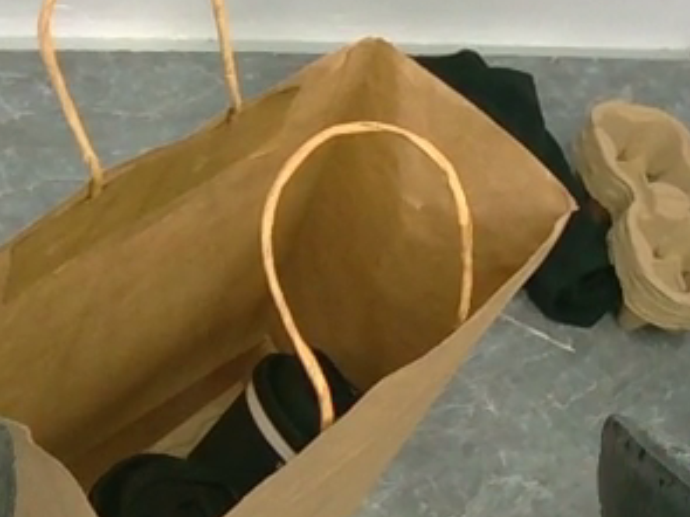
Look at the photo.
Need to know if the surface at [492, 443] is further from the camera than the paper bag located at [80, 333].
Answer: yes
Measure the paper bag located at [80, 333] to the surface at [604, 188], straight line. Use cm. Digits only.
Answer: 53.4
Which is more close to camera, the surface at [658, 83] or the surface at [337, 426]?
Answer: surface at [337, 426]
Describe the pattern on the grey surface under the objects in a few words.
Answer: Mottled, with pale marble-like veins
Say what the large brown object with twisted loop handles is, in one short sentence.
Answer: It is an open paper bag.
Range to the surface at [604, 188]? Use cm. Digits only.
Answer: 85.4
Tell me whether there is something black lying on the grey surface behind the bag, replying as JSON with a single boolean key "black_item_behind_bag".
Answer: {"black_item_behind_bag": true}
